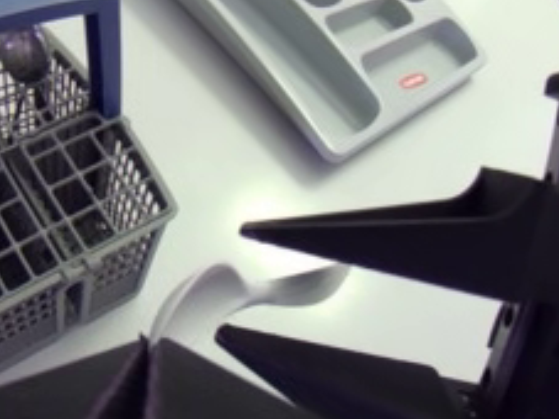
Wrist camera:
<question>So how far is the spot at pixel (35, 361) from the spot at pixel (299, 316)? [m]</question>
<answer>~0.186 m</answer>
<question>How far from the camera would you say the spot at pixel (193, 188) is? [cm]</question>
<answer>~41.9 cm</answer>
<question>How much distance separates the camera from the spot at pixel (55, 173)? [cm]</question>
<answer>~26.7 cm</answer>
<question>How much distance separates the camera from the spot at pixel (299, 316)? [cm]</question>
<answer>~40.0 cm</answer>
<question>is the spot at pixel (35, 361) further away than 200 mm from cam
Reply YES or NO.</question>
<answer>YES</answer>
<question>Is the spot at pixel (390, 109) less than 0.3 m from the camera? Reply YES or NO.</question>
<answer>NO</answer>
